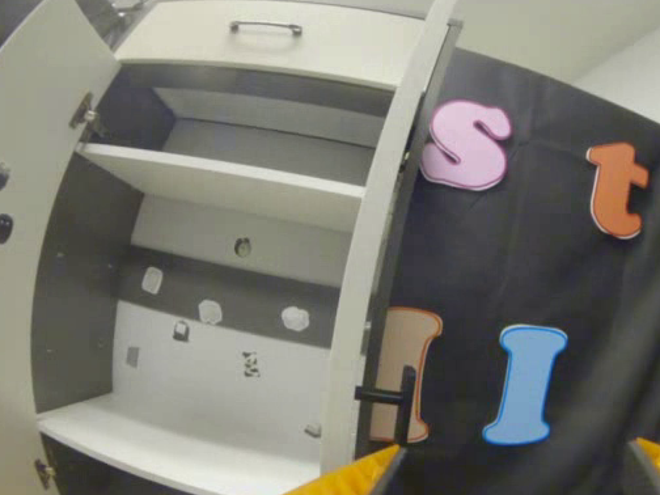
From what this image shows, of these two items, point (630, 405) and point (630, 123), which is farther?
point (630, 123)

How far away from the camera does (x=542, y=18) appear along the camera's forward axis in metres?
1.615

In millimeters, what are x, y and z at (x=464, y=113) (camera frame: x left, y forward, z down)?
(-298, 932, -373)

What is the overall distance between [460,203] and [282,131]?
1.430ft

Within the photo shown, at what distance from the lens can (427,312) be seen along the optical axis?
2.861 feet

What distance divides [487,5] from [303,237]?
5.633 ft

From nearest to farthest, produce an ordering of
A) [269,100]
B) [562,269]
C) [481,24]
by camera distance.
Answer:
[269,100] < [562,269] < [481,24]

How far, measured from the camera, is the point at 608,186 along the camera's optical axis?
850 millimetres

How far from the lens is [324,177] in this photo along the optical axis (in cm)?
86.3

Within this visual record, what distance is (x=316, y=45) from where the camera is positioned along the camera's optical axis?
1.903 feet

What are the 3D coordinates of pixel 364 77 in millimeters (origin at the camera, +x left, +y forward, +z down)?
(-29, 560, -271)

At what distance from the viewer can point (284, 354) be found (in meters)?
0.849

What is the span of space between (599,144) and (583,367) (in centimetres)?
65.4

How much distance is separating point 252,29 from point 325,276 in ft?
1.799

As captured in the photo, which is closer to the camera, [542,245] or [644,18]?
[542,245]

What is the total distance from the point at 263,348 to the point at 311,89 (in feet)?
1.839

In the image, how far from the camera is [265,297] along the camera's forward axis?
868 millimetres

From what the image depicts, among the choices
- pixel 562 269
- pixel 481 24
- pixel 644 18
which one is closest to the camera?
pixel 562 269

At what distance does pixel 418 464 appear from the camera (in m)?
0.827

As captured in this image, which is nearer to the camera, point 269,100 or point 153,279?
point 269,100

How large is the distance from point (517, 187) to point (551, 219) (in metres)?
0.117

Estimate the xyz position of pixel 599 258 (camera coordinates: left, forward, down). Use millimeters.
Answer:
(-620, 829, 24)

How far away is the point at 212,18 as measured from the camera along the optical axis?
0.598 metres
